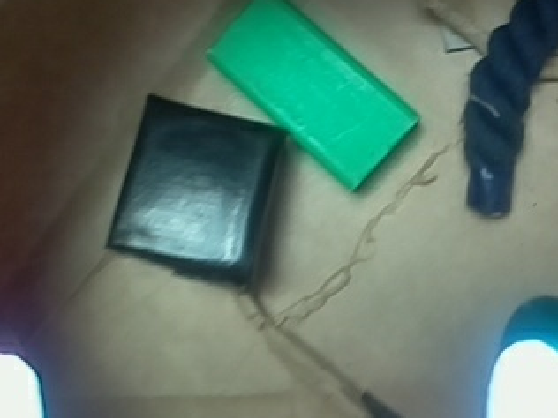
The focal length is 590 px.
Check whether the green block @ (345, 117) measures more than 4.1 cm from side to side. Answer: No
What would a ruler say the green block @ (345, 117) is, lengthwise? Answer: Somewhere around 6.0 cm.
